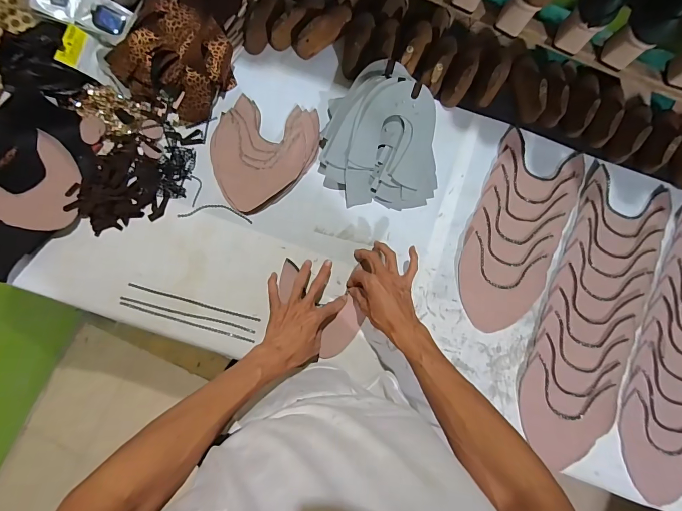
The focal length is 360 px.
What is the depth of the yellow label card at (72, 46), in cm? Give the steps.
Opposite edges: (79, 28), (64, 64)
True span ≈ 6.6 cm
Span in pixels = √((79 - 64)² + (64 - 28)²) = 39 px
Depth = focal length × true span / span in pixels = 360 × 6.6 / 39 = 60.9 cm
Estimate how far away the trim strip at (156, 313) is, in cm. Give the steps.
Opposite edges: (121, 301), (254, 339)
True span ≈ 23.7 cm
Span in pixels = √((254 - 121)² + (339 - 301)²) = 138 px
Depth = focal length × true span / span in pixels = 360 × 23.7 / 138 = 61.8 cm
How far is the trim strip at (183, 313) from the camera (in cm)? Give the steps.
Opposite edges: (120, 297), (253, 330)
True span ≈ 23.7 cm
Span in pixels = √((253 - 120)² + (330 - 297)²) = 137 px
Depth = focal length × true span / span in pixels = 360 × 23.7 / 137 = 62.3 cm
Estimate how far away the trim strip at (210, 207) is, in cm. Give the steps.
Opposite edges: (177, 215), (252, 222)
True span ≈ 13.6 cm
Span in pixels = √((252 - 177)² + (222 - 215)²) = 75 px
Depth = focal length × true span / span in pixels = 360 × 13.6 / 75 = 65.3 cm
